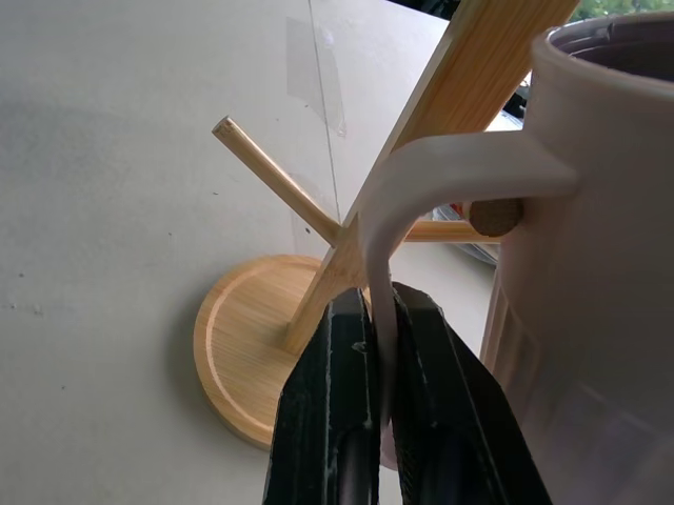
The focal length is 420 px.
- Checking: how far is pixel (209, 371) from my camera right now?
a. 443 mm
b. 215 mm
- b
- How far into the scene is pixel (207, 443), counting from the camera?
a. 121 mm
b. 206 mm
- b
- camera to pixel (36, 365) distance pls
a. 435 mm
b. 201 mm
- b
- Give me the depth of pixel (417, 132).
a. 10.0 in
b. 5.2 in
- b
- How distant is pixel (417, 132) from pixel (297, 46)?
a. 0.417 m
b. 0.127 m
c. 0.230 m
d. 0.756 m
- a
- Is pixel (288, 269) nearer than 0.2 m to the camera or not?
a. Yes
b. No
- b
